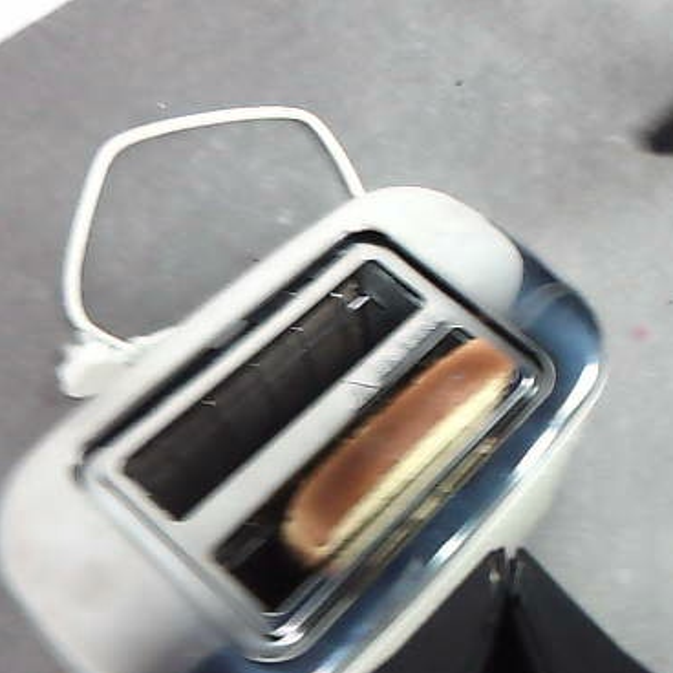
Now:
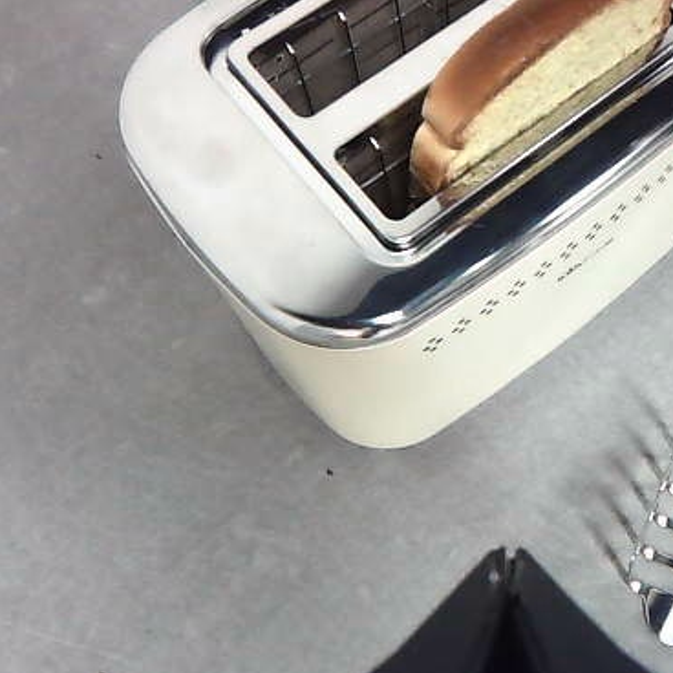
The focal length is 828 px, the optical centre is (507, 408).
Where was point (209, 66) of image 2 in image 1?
[82, 483]
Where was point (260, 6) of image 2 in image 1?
[131, 415]
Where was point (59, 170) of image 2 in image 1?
out of view
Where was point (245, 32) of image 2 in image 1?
[118, 441]
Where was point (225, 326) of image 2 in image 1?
hidden
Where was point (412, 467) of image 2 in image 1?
out of view
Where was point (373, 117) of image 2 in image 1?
[243, 513]
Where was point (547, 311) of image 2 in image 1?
hidden
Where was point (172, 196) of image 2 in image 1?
[52, 623]
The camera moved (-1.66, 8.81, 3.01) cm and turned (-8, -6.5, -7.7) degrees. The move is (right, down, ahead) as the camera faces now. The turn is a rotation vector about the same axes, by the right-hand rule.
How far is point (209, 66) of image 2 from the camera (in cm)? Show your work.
In image 1: (82, 483)
Lens distortion: small
Without the rotation = (82, 483) rotated by (8, 6.5, 7.7) degrees = (196, 318)
Disparity in y = 318 - 66 = 252 px
Pixels from centre = 318 - 408 = -90 px
Depth = (focal length * move down - pixels from centre * move ahead) / disparity = (828 * 8.81 - (-90) * 3.01) / 252 = (7294.68 - (-270.9)) / 252 = 7565.58 / 252 = 30.0 cm
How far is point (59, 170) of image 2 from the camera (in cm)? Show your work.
In image 1: out of view, so can't triangulate
Depth by eye ≈ 49.8 cm
